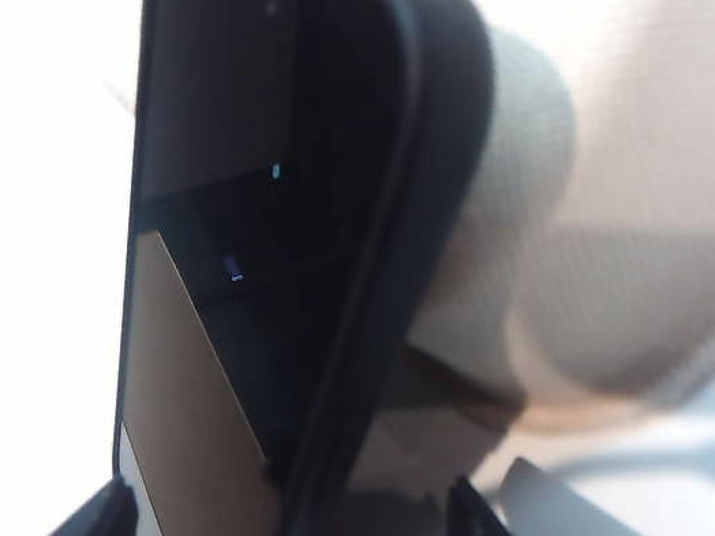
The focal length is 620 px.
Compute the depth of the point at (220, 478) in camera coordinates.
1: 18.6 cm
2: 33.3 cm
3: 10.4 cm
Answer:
3
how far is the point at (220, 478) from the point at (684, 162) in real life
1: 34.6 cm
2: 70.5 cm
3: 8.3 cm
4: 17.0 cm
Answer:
3
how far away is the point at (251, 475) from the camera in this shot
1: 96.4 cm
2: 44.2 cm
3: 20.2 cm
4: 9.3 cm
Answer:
4
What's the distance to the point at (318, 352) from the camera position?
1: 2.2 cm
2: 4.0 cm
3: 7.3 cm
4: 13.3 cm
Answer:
3
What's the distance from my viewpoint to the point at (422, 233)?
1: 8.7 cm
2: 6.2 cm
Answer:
2
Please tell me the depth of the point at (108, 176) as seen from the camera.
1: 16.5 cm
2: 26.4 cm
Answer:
2
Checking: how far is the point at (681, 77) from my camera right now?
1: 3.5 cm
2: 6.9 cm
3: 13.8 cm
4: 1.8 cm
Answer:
2
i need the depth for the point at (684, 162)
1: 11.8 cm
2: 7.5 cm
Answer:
2
